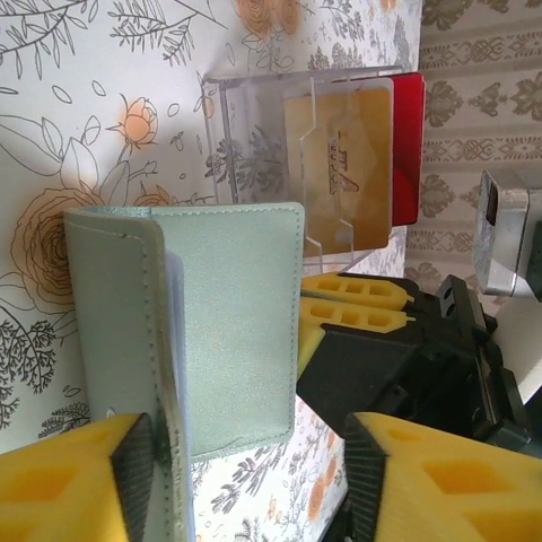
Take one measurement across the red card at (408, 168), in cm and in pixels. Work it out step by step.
Physical size: about 8.4 cm
Edges: (406, 74), (410, 224)
Size in the image = sqrt((410 - 406)^2 + (224 - 74)^2) = 150 px
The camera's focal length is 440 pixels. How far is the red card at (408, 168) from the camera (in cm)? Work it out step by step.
Depth = focal length * physical size / size in the image = 440 * 8.4 / 150 = 24.6 cm
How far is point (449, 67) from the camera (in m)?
0.661
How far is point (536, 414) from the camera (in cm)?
17.2
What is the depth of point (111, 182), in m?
0.157
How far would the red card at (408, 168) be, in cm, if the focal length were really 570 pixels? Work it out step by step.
Depth = focal length * physical size / size in the image = 570 * 8.4 / 150 = 31.9 cm
